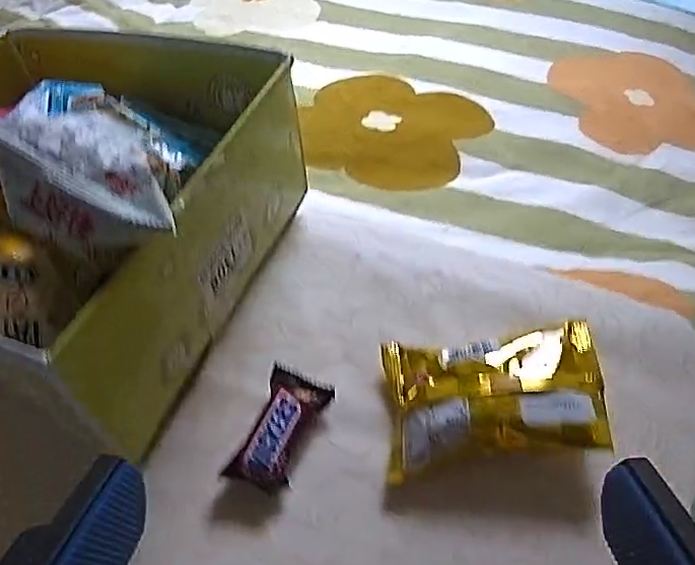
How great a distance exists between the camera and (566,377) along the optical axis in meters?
0.326

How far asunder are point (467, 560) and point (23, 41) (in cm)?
54.0

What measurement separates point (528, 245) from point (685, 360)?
0.333m

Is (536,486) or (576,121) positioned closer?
(536,486)

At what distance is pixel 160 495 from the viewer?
0.336 metres

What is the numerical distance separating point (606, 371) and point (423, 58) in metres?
0.734

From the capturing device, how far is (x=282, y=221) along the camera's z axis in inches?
17.52

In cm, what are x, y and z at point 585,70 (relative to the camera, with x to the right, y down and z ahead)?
(38.3, -34.6, 92.2)

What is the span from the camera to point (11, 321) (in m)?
0.333

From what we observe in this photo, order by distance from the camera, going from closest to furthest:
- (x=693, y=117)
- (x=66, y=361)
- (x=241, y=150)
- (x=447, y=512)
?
(x=66, y=361) < (x=447, y=512) < (x=241, y=150) < (x=693, y=117)

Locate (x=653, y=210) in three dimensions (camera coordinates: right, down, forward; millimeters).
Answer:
(391, -94, 729)

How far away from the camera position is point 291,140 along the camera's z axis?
1.369 ft

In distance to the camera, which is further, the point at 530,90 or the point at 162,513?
the point at 530,90

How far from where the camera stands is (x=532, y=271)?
0.428 meters

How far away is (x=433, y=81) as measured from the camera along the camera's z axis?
0.923 metres

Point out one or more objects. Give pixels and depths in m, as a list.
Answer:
- striped flower quilt (571, 114): 0.854 m
- chocolate bar (279, 425): 0.342 m
- gold packet (495, 403): 0.317 m
- lime-green cardboard box (206, 256): 0.345 m

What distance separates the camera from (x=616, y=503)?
0.338 feet

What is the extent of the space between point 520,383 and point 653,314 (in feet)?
0.456
